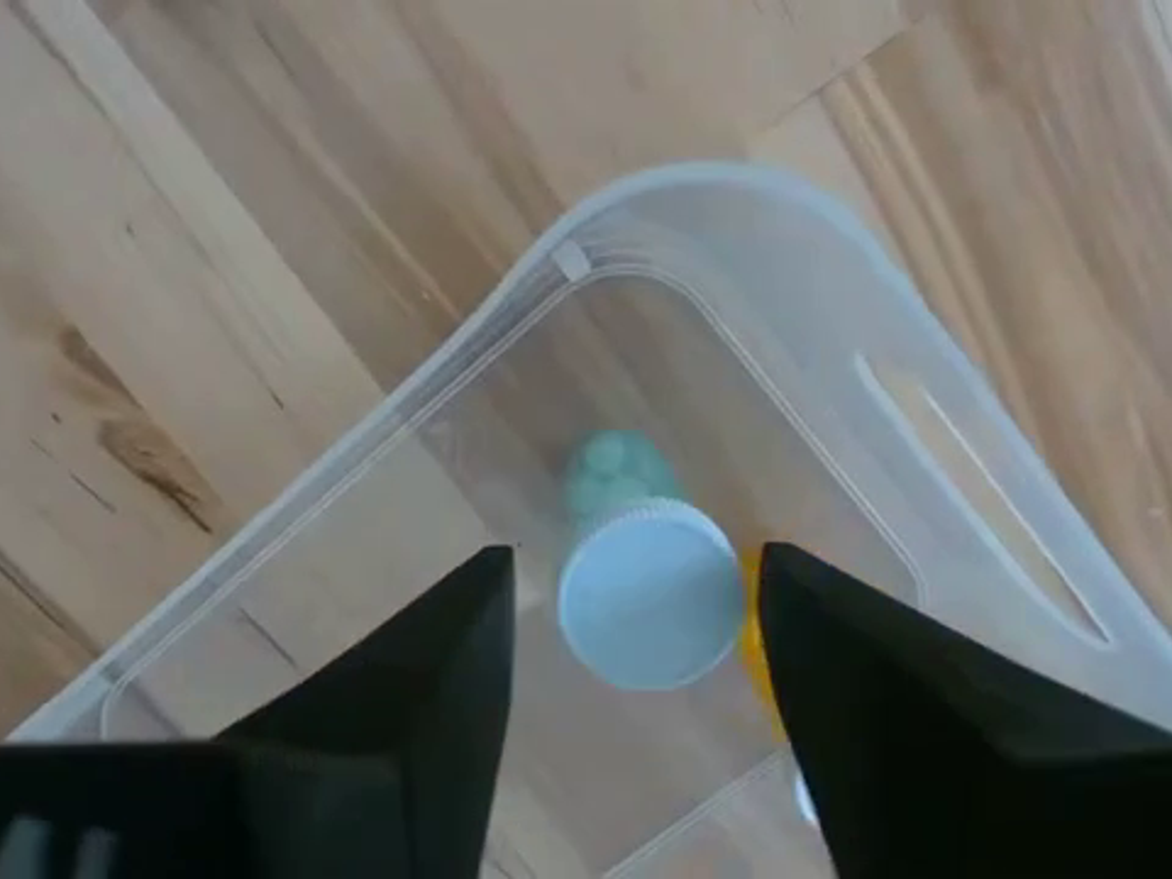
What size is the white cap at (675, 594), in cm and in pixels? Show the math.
Real size: about 2.5 cm
Opposite edges: (560, 594), (743, 594)
Size in the image = 743 - 560 = 183 px
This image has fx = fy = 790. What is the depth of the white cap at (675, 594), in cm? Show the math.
Depth = focal length * real size / size in the image = 790 * 2.5 / 183 = 10.8 cm
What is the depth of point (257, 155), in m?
0.155
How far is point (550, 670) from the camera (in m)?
0.185
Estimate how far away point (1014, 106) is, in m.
0.156
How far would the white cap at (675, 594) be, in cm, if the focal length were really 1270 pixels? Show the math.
Depth = focal length * real size / size in the image = 1270 * 2.5 / 183 = 17.3 cm
